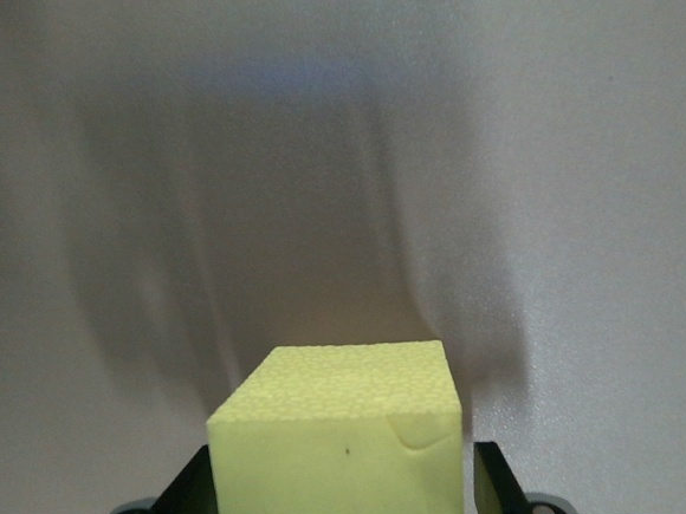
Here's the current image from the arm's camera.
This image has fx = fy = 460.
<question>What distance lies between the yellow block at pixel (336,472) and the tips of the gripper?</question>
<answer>~6.2 cm</answer>
